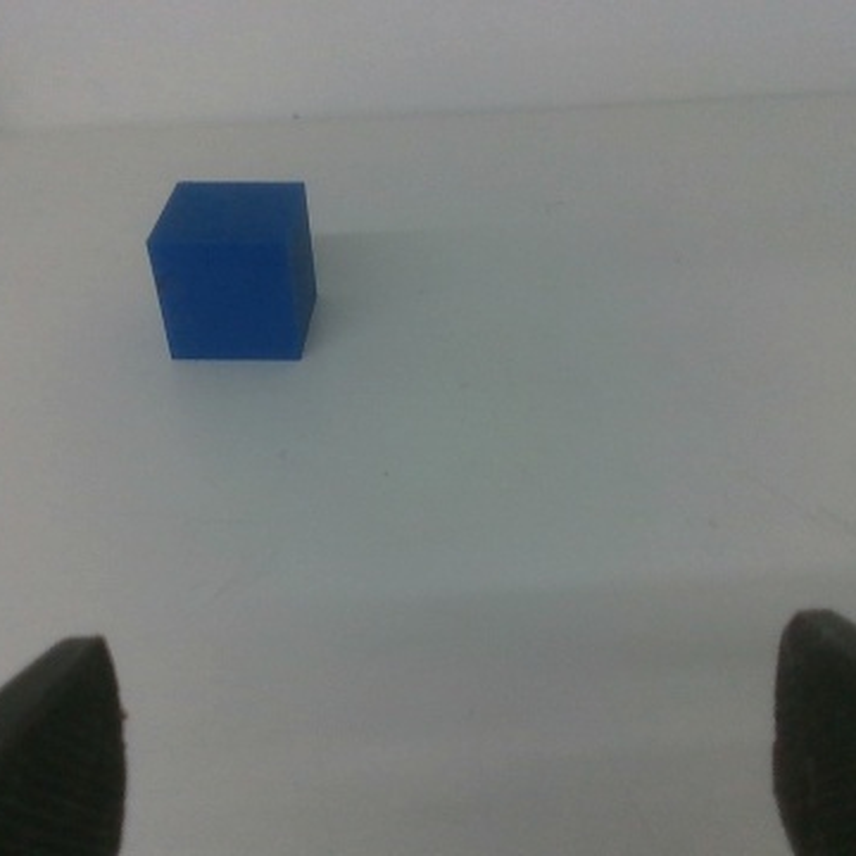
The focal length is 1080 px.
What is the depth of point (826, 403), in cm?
36.8
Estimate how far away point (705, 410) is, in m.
0.367
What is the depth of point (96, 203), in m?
0.520
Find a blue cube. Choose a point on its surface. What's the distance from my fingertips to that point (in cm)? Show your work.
Where the fingertips would meet: pixel (458, 708), depth ≈ 11.9 cm
Blue cube: pixel (236, 267), depth ≈ 37.0 cm
Ahead = object depth - fingertip depth = 37.0 - 11.9 = 25.1 cm
Right of the fingertips ≈ -6.8 cm
Down from the fingertips ≈ -8.6 cm
Straight-line distance = √(ahead² + right² + down²) = √(25.1² + (-6.8)² + (-8.6)²) = 27.4 cm
